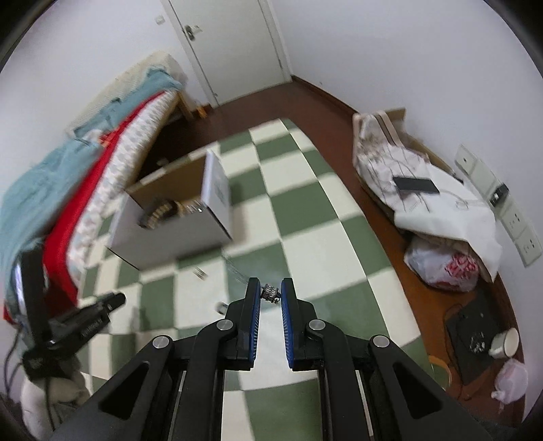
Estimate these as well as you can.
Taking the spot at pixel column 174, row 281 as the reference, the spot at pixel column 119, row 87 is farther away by 1.10 meters.
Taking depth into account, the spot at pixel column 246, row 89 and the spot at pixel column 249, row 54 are 0.43 meters apart.
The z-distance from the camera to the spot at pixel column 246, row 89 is 1.92 meters.
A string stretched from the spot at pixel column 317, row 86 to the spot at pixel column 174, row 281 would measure 1.85 meters.
